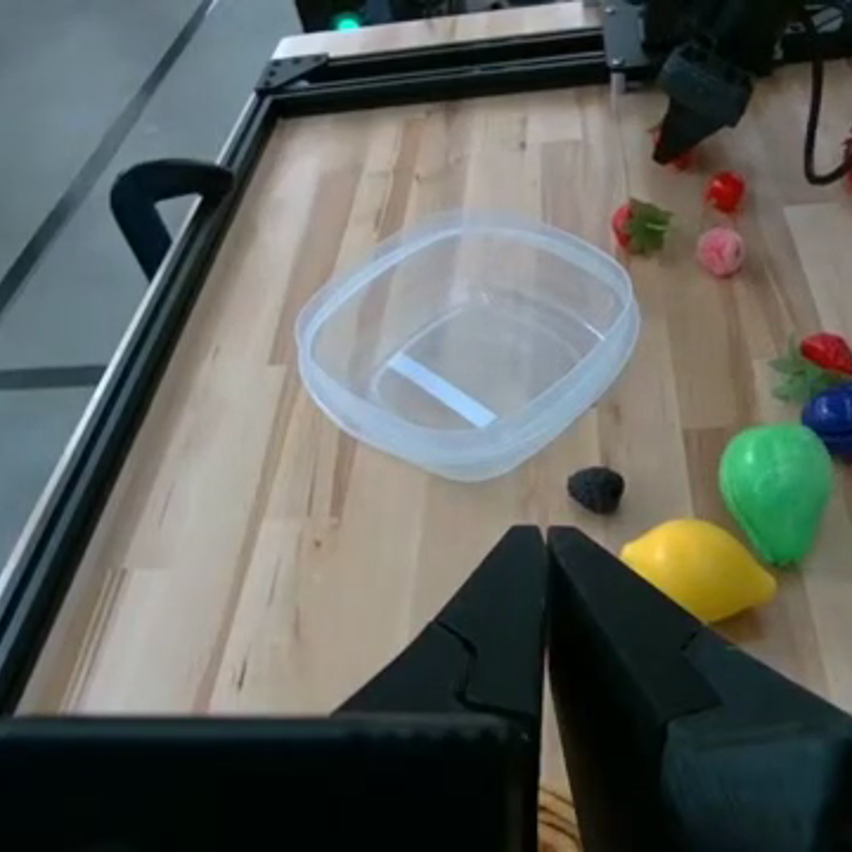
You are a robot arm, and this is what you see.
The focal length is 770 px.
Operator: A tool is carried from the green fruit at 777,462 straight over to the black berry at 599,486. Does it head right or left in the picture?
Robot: left
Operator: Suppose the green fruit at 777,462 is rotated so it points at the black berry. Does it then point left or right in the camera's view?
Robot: left
